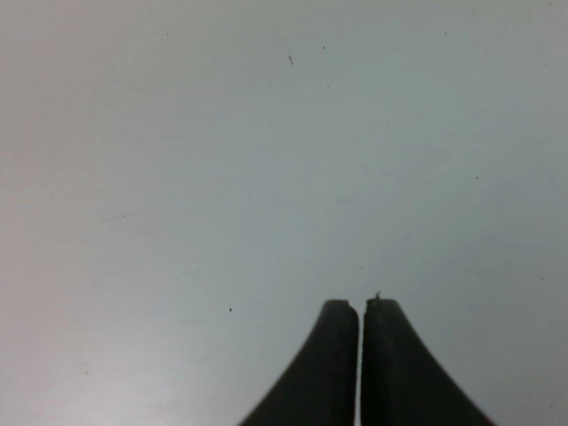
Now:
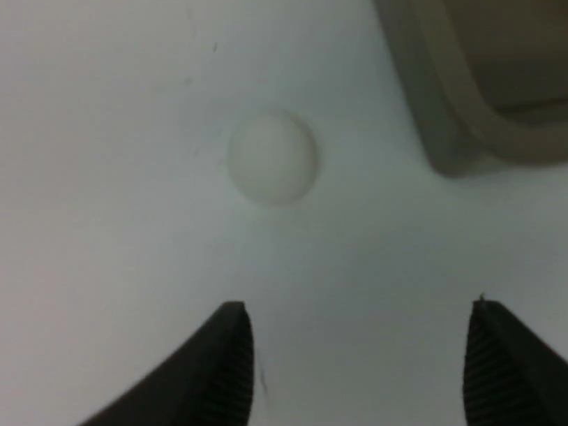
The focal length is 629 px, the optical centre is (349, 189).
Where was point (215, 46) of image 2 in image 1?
out of view
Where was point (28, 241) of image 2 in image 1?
out of view
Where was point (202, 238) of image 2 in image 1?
out of view
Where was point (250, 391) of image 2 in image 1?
on the gripper
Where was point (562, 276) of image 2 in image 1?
out of view
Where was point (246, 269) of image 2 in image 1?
out of view
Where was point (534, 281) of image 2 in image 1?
out of view
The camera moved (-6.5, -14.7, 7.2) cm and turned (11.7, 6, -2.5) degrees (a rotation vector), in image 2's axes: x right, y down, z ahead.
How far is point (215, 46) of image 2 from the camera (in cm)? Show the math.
In image 1: out of view, so can't triangulate
Depth by eye ≈ 33.3 cm
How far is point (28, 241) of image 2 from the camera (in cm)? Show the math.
In image 1: out of view, so can't triangulate
Depth by eye ≈ 26.8 cm
